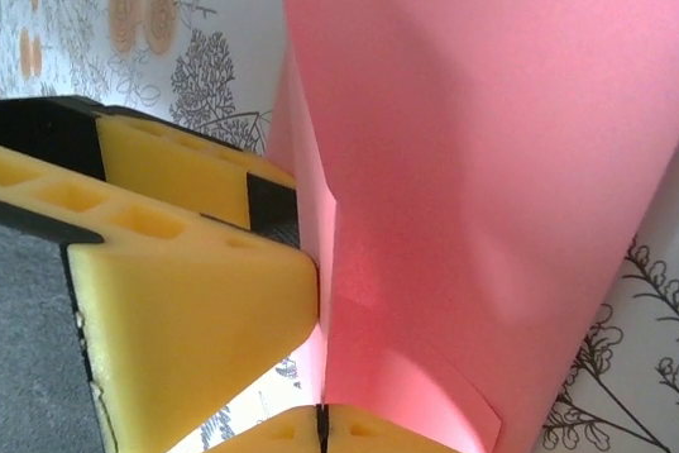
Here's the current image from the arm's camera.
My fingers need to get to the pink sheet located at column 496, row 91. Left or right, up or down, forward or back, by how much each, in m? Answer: 0.030 right, 0.059 up, 0.018 forward
